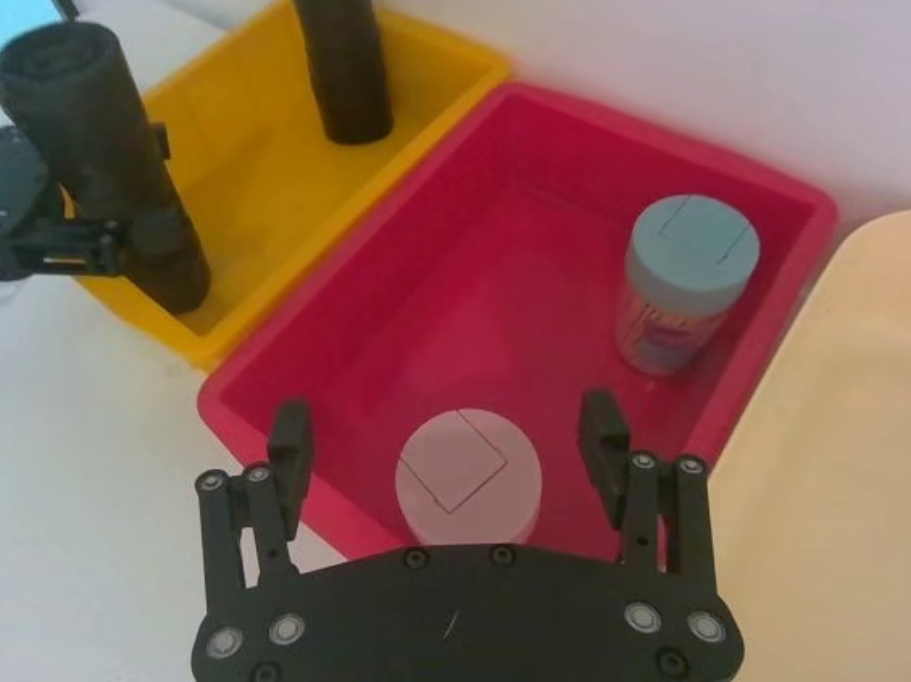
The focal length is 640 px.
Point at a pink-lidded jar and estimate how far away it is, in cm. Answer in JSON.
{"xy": [463, 473], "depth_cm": 21.2}
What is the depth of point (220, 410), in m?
0.249
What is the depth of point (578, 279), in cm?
34.7
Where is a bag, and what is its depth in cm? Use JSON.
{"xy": [103, 165], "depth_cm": 25.8}
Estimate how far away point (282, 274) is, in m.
0.284
